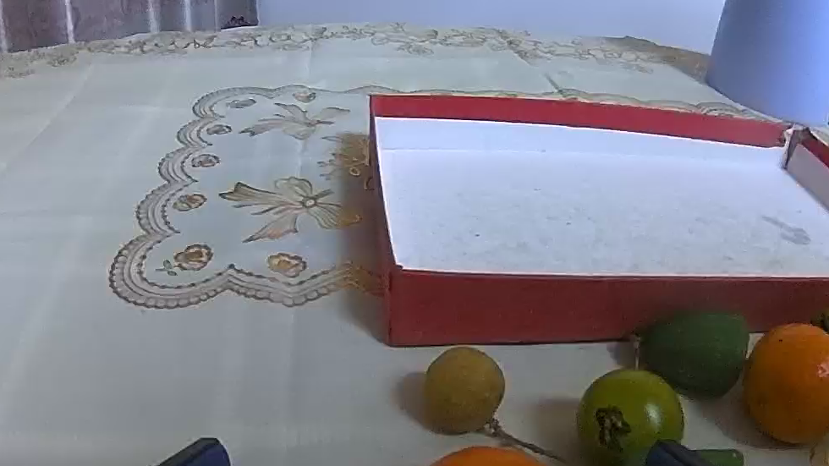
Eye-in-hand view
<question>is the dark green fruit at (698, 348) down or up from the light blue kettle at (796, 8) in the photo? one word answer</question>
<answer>down</answer>
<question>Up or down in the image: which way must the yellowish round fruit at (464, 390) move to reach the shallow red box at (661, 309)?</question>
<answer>up</answer>
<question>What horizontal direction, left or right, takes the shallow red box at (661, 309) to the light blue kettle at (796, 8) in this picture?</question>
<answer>right</answer>
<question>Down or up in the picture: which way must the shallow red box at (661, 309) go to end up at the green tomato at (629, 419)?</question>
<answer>down</answer>
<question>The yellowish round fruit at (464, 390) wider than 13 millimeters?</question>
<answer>yes</answer>
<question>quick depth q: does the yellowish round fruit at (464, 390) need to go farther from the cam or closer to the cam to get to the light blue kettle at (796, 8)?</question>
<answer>farther</answer>
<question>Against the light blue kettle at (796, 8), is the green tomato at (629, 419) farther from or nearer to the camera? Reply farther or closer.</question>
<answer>closer</answer>
